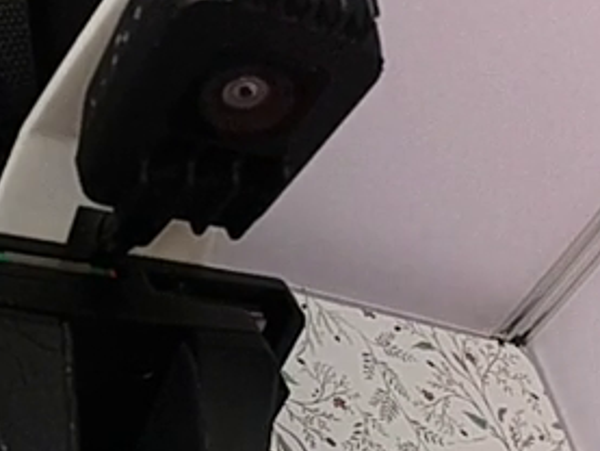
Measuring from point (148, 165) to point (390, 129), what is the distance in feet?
1.975

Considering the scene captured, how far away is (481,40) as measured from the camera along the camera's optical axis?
658 mm

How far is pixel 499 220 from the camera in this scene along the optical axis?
80.4 centimetres

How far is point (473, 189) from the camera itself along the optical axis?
0.769 m

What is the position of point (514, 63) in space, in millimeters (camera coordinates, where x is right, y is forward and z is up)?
(208, 679, 152)

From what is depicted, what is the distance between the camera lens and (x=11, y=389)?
0.376 feet

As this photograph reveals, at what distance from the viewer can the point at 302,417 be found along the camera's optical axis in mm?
596

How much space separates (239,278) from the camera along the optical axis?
172 millimetres

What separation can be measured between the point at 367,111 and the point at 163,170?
582mm

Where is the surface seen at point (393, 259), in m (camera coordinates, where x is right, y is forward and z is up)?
(0.102, 0.810, -0.036)

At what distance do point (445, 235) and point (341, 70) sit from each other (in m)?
0.711

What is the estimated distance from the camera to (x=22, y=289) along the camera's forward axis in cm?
13.1

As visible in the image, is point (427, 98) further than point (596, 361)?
No

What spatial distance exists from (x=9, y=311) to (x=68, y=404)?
21 mm

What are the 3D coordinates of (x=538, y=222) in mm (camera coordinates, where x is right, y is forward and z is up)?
(273, 819, 5)

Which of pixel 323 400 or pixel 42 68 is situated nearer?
pixel 42 68

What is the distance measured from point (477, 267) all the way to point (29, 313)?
0.763 meters

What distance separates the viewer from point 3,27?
16.9 centimetres

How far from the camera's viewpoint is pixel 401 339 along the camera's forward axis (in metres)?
0.750

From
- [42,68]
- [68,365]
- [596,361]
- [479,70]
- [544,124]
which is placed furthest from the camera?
[596,361]

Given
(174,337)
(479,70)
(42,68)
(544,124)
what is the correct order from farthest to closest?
(544,124)
(479,70)
(42,68)
(174,337)

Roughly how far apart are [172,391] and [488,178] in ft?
2.182
